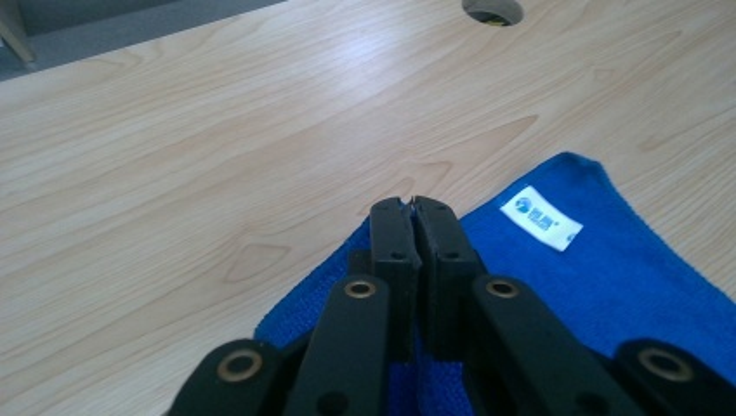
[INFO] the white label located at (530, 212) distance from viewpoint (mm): 189
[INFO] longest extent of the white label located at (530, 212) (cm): 3
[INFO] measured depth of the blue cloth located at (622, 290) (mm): 172
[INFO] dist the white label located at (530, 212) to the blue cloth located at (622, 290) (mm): 53
